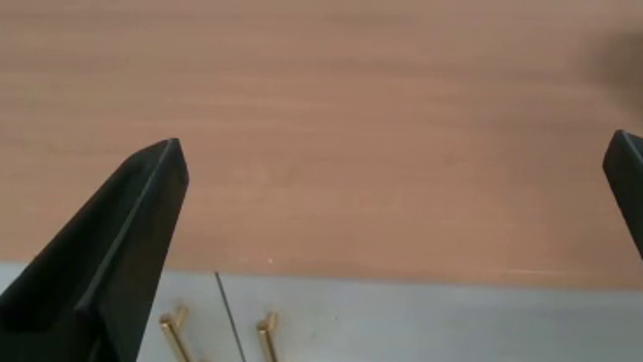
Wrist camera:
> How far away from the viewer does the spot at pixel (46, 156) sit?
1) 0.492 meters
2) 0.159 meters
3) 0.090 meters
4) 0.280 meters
1)
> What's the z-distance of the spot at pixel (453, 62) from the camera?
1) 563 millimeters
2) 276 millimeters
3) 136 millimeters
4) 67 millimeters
1)
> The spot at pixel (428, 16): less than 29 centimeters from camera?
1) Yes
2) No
2)
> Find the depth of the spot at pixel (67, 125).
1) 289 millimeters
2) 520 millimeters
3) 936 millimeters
2)
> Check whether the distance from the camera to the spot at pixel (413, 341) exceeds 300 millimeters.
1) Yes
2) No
1)
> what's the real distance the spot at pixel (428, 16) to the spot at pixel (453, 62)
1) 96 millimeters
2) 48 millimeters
1)
